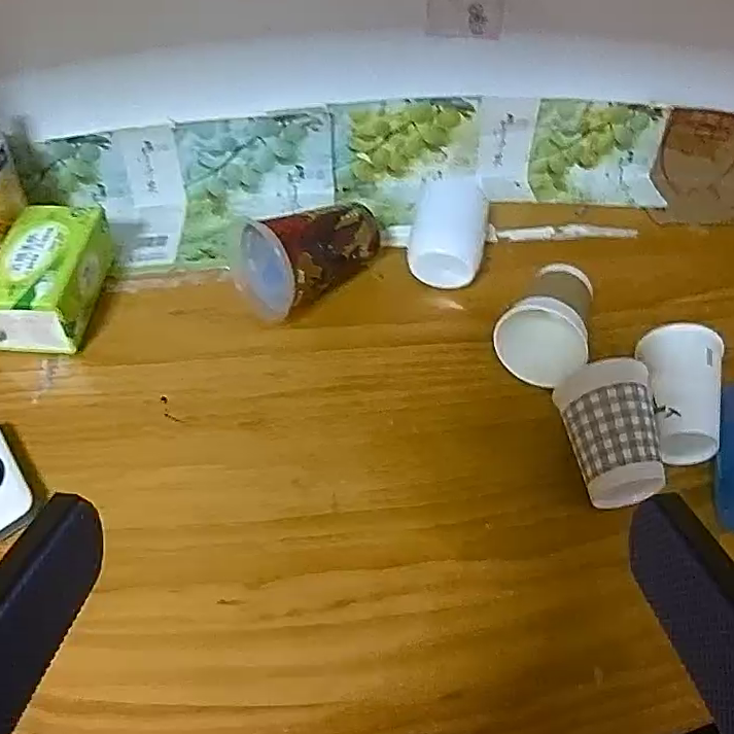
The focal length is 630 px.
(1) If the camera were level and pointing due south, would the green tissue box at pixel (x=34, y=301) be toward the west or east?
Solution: east
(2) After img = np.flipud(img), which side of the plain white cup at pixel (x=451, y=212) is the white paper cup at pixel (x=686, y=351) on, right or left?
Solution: right
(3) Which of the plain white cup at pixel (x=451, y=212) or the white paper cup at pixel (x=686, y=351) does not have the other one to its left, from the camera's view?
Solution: the plain white cup
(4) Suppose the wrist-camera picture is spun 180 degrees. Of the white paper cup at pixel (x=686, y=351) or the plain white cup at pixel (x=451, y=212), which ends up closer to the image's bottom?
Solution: the plain white cup
